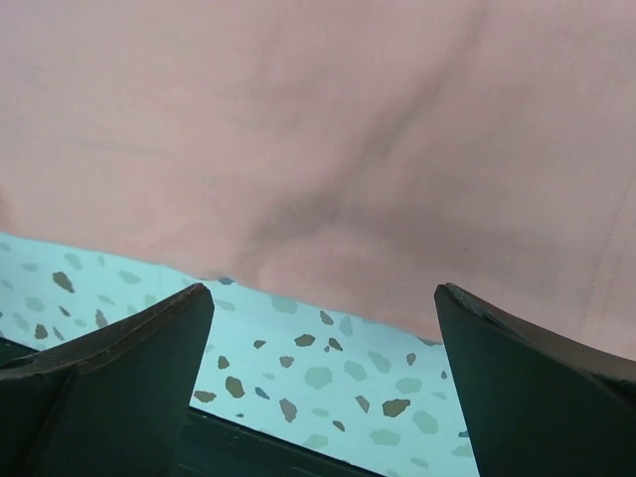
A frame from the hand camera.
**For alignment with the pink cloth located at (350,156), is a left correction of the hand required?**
No.

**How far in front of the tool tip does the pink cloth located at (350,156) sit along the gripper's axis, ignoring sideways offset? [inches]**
About 2.6 inches.

